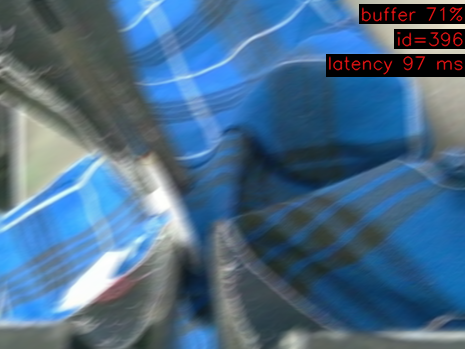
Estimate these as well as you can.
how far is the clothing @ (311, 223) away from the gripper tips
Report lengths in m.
0.035 metres.
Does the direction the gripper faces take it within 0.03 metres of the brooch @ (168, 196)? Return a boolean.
True
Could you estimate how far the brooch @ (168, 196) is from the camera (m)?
0.138 metres.
